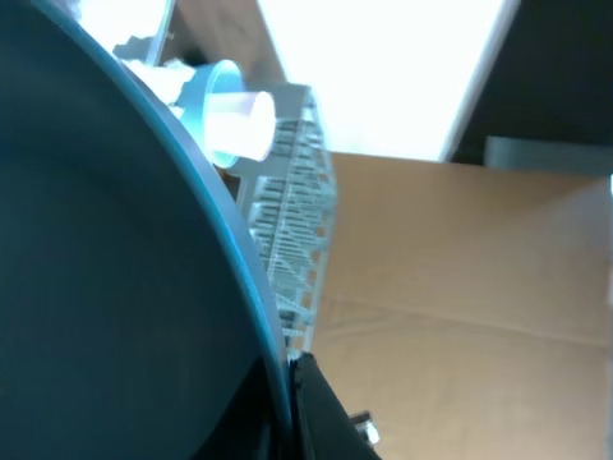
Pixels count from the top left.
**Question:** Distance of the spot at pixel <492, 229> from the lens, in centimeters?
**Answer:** roughly 111.3 centimeters

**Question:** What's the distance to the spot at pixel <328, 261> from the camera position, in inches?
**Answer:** roughly 45.7 inches

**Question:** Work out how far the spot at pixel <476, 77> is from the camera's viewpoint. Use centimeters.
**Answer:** roughly 78.9 centimeters

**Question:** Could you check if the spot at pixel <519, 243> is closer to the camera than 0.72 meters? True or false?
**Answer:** false

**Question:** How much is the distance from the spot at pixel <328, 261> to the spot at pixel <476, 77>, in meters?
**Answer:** roughly 0.583 meters

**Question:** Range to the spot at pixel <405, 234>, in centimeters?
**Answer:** roughly 114.2 centimeters

